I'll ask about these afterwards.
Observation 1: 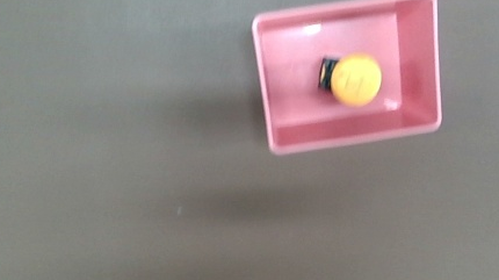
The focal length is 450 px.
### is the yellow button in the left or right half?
Right.

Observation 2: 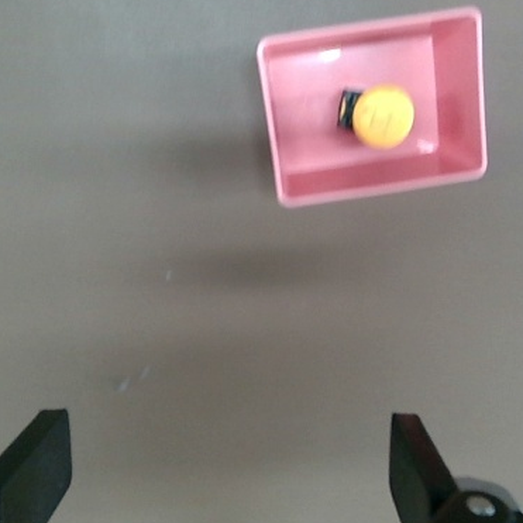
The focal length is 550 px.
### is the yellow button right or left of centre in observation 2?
Right.

